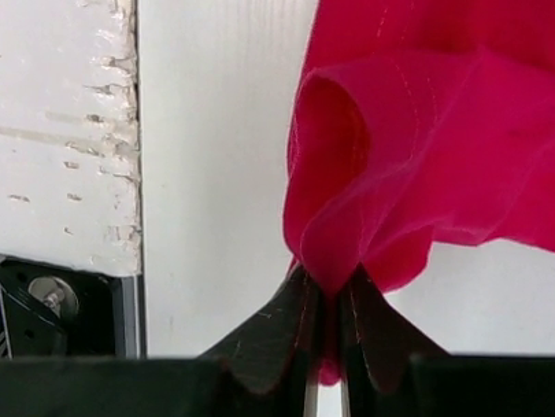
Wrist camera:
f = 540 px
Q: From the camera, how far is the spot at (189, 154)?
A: Approx. 26.6 cm
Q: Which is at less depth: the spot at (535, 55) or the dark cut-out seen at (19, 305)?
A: The spot at (535, 55)
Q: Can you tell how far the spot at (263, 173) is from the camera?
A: Approx. 26.1 cm
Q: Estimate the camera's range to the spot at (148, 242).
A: Approx. 29.3 cm
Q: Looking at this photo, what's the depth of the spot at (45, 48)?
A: Approx. 25.9 cm
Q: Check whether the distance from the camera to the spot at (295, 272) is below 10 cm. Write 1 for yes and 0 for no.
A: 0
